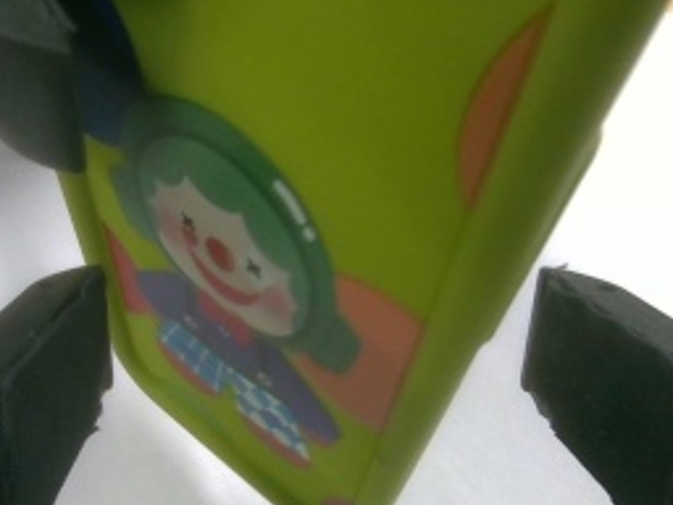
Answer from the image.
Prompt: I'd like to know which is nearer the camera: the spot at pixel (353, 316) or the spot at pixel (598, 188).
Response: The spot at pixel (353, 316)

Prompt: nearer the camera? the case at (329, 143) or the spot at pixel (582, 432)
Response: The case at (329, 143)

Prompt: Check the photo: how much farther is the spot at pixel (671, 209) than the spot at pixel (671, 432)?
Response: 17.3 cm

